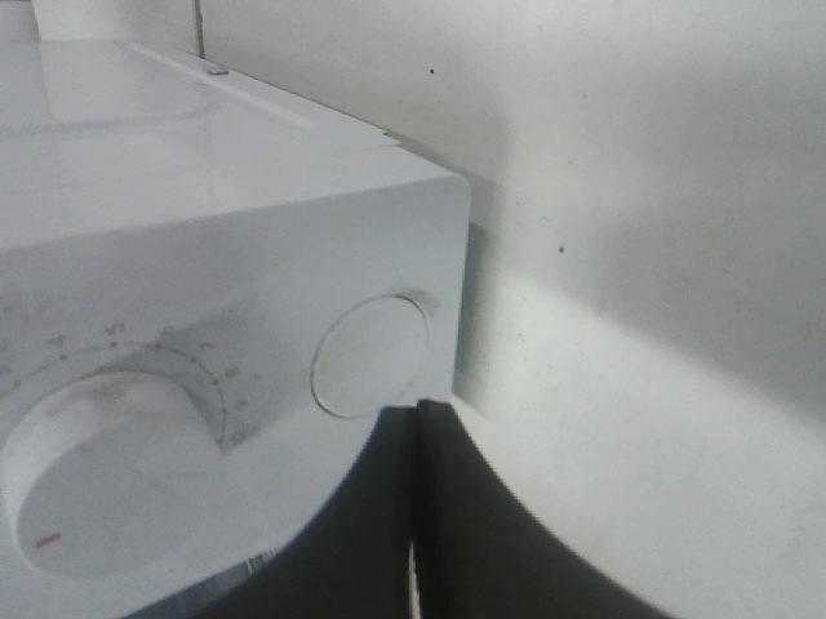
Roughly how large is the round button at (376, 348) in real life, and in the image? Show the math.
Real span: about 3.5 cm
Edge pixels: (329, 412), (412, 301)
Apparent span = sqrt((412 - 329)^2 + (412 - 301)^2) = 139 px
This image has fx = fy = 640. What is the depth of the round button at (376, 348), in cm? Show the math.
Distance = focal length * real span / apparent span = 640 * 3.5 / 139 = 16.1 cm
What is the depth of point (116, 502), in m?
0.118
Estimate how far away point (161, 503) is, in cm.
12.4
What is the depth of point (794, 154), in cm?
11.5
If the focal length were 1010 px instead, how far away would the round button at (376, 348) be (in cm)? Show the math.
Distance = focal length * real span / apparent span = 1010 * 3.5 / 139 = 25.4 cm
